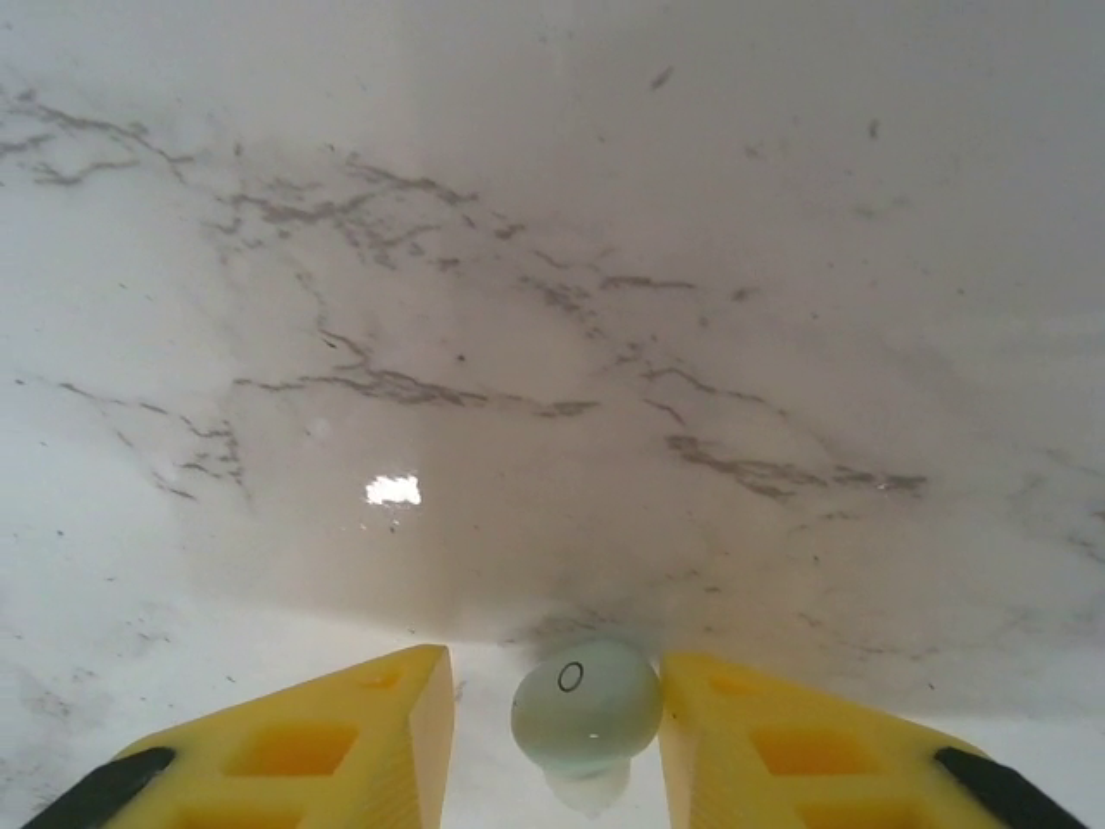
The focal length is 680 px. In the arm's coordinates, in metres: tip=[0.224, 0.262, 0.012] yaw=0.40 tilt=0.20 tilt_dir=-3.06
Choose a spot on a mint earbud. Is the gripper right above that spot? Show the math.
Mint earbud: pixel (587, 705)
Spot straight below the gripper: (555, 678)
Error right in the picture ≈ 0.006 m
Error up in the picture ≈ 0.001 m
Picture right, in the arm's axes = (cos(yaw), sin(yaw)) = (cos(0.40), sin(0.40)) = (0.921, 0.389)
Picture up, in the arm's axes = (-sin(yaw), cos(yaw)) = (-0.389, 0.921)
Move = error right × picture right + error up × picture up = 0.006 × (0.921, 0.389) + 0.001 × (-0.389, 0.921) = (0.005, 0.003) m
New position = tip + move = (0.224, 0.262) + (0.005, 0.003) = (0.229, 0.265) m
Length of the move = √(0.005² + 0.003²) = 0.006 m
Lined up (within 0.02 m)? 0.006 < 0.02, so yes
